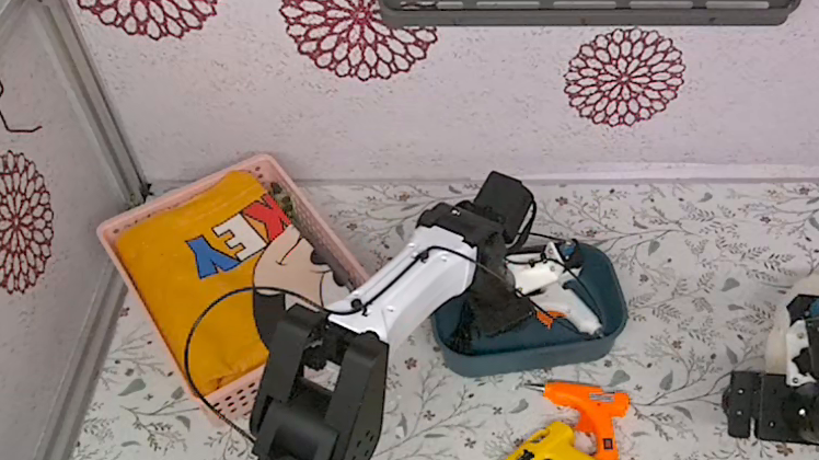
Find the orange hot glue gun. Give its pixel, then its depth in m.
(597, 409), 0.979 m
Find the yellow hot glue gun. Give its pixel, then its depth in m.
(553, 447), 0.940 m
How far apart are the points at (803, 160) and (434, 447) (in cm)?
73.5
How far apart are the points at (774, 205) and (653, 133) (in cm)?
21.2
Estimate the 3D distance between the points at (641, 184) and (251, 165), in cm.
58.2
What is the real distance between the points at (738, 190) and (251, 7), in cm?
74.7
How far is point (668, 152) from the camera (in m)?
1.255
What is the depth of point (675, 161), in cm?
127.9
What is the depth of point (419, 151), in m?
1.245
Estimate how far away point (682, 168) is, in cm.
128.0
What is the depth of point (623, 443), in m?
0.971
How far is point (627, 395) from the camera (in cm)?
100.7
